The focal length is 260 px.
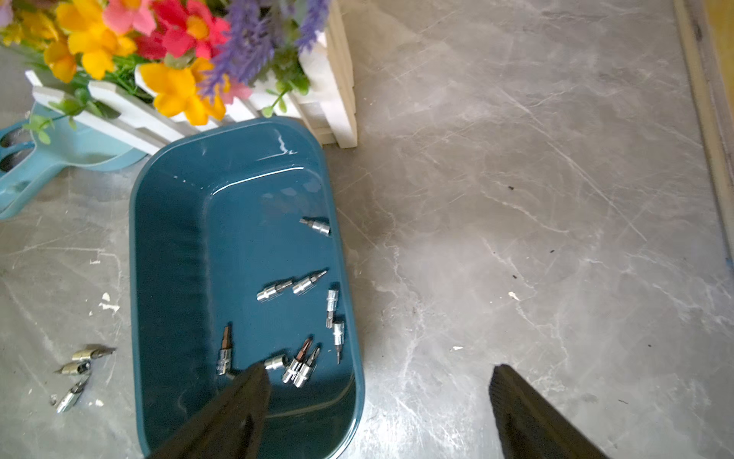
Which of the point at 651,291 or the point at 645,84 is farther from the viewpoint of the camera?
the point at 645,84

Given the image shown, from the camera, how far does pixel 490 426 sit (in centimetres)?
22.3

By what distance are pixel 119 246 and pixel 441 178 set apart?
35.1 centimetres

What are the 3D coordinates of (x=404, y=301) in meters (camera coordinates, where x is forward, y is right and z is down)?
(0.245, 0.028, 0.063)

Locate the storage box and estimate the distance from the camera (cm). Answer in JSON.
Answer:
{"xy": [170, 247], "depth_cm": 23.2}

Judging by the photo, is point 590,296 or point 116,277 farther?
point 116,277

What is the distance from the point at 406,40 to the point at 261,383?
0.326 meters

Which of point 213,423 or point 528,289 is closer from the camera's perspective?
point 213,423

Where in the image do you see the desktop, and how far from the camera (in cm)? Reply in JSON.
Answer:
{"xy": [516, 198], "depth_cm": 25.1}

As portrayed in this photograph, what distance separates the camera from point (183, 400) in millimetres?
212

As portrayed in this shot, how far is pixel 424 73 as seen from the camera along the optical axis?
0.919ft

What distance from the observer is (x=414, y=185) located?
0.860ft

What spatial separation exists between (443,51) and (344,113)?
150 millimetres

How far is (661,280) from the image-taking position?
0.228m

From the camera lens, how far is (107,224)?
28.4 cm

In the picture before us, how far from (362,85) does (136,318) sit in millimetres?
283

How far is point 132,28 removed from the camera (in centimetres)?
12.3

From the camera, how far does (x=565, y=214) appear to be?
9.63 inches

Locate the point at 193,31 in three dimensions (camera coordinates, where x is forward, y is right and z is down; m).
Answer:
(0.117, -0.083, -0.084)
